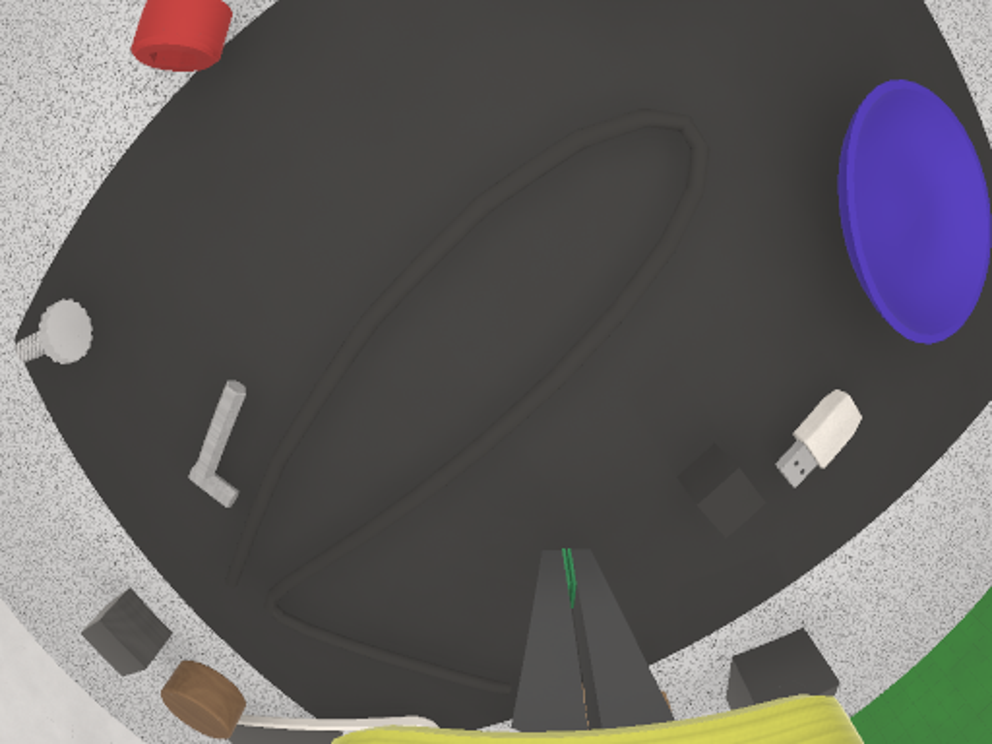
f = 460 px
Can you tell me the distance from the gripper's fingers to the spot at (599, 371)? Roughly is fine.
About 0.06 meters.
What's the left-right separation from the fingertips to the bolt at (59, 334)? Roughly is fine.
Left: 0.18 meters.
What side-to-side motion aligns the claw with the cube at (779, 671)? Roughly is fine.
Right: 0.10 meters.
